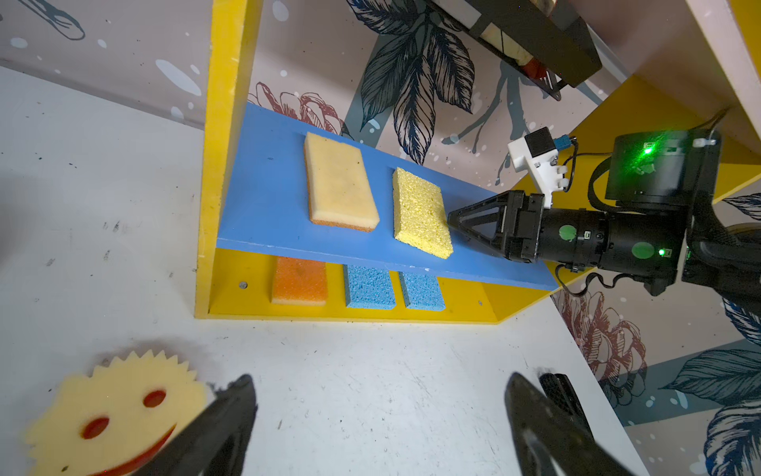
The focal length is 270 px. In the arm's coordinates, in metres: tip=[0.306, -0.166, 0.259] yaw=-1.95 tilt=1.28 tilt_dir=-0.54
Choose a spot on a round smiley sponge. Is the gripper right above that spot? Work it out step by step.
Round smiley sponge: pixel (111, 411)
Going straight down, the gripper lands at: (250, 469)
Error right in the image ≈ -0.116 m
Error up in the image ≈ 0.025 m
Image right, in the arm's axes = (cos(yaw), sin(yaw)) = (cos(-1.95), sin(-1.95)) = (-0.370, -0.929)
Image up, in the arm's axes = (-sin(yaw), cos(yaw)) = (0.929, -0.370)
Move = error right · image right + error up · image up = -0.116 · (-0.370, -0.929) + 0.025 · (0.929, -0.370) = (0.066, 0.099) m
Target = tip + move = (0.306, -0.166) + (0.066, 0.099) = (0.372, -0.067) m
Length of the move = √(0.066² + 0.099²) = 0.119 m
Lined up (within 0.02 m)? 0.119 ≥ 0.02, so no
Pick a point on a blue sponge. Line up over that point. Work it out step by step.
Blue sponge: pixel (369, 288)
Going straight down, the gripper lands at: (250, 469)
Error right in the image ≈ 0.105 m
Error up in the image ≈ 0.197 m
Image right, in the arm's axes = (cos(yaw), sin(yaw)) = (cos(-1.95), sin(-1.95)) = (-0.370, -0.929)
Image up, in the arm's axes = (-sin(yaw), cos(yaw)) = (0.929, -0.370)
Move = error right · image right + error up · image up = 0.105 · (-0.370, -0.929) + 0.197 · (0.929, -0.370) = (0.144, -0.170) m
Target = tip + move = (0.306, -0.166) + (0.144, -0.170) = (0.450, -0.336) m
Length of the move = √(0.144² + (-0.170)²) = 0.223 m
Lined up to begin with (within 0.02 m)? 0.223 ≥ 0.02, so no
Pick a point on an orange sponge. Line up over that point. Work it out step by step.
Orange sponge: pixel (299, 284)
Going straight down, the gripper lands at: (250, 469)
Error right in the image ≈ 0.002 m
Error up in the image ≈ 0.171 m
Image right, in the arm's axes = (cos(yaw), sin(yaw)) = (cos(-1.95), sin(-1.95)) = (-0.370, -0.929)
Image up, in the arm's axes = (-sin(yaw), cos(yaw)) = (0.929, -0.370)
Move = error right · image right + error up · image up = 0.002 · (-0.370, -0.929) + 0.171 · (0.929, -0.370) = (0.158, -0.065) m
Target = tip + move = (0.306, -0.166) + (0.158, -0.065) = (0.464, -0.231) m
Length of the move = √(0.158² + (-0.065)²) = 0.171 m
Lined up to begin with (within 0.02 m)? 0.171 ≥ 0.02, so no
